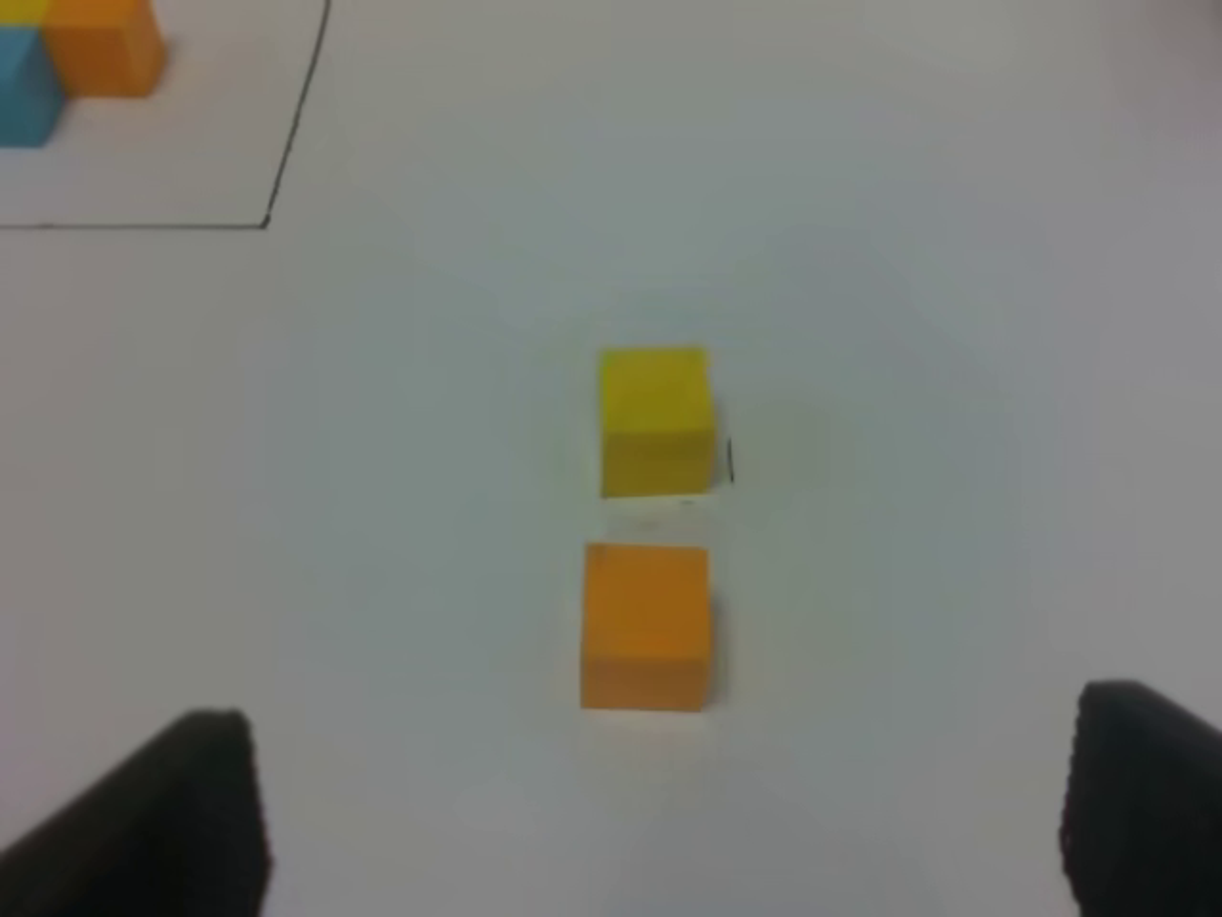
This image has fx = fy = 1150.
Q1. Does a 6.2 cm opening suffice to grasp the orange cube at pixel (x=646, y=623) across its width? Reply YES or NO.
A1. YES.

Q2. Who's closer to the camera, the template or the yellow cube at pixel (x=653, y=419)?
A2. yellow cube

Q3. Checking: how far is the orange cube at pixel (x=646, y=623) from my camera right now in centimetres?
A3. 35.6

